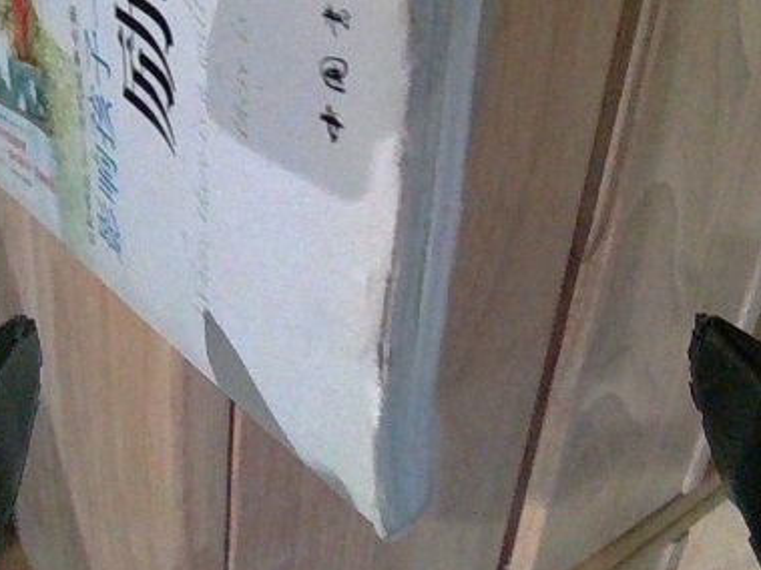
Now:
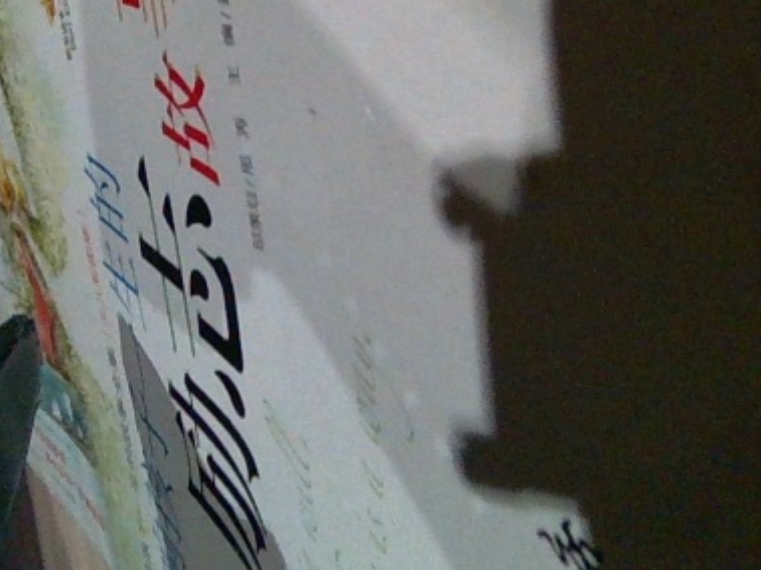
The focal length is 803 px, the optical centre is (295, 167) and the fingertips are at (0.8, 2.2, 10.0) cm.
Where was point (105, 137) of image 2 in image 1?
out of view
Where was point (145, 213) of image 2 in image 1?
out of view
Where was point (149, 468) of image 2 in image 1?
[94, 99]
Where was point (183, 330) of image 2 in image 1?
out of view
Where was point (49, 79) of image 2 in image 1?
out of view
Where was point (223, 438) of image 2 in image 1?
[151, 28]
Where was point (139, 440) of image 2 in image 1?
[89, 78]
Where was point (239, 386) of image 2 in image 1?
out of view
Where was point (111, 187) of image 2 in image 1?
out of view
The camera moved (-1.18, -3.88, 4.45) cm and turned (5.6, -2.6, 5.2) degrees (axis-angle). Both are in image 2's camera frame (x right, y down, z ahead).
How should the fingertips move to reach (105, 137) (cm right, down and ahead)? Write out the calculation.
In image 1: out of view, so can't triangulate
Estimated depth ≈ 10.8 cm
Right of the camera = (x - centre x) × depth / focal length = (105 - 295) × 10.8 / 803 = -2.6 cm
Down from the camera = (y - centre y) × depth / focal length = (137 - 167) × 10.8 / 803 = -0.4 cm
From the fingertips = (right, down, depth) - fingertips = (-2.6, -0.4, 10.8) - (0.8, 2.2, 10.0) = (-3.4, -2.6, 0.8) cm
Between the fingers? no
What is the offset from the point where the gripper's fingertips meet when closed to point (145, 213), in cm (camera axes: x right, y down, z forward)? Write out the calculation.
In image 1: out of view, so can't triangulate
Estimated depth ≈ 10.3 cm
Right of the camera = (x - centre x) × depth / focal length = (145 - 295) × 10.3 / 803 = -1.9 cm
Down from the camera = (y - centre y) × depth / focal length = (213 - 167) × 10.3 / 803 = 0.6 cm
From the fingertips = (right, down, depth) - fingertips = (-1.9, 0.6, 10.3) - (0.8, 2.2, 10.0) = (-2.7, -1.6, 0.3) cm
Between the fingers? maybe
